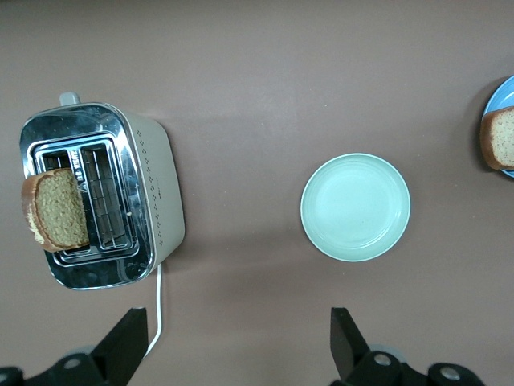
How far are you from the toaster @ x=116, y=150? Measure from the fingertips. Close to 0.319 m.
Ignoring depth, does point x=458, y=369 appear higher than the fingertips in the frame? No.
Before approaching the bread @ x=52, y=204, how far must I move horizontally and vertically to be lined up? Slide 0.251 m to the left and 0.032 m up.
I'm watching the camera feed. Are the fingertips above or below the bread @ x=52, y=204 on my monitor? In the image, the fingertips are below the bread @ x=52, y=204.
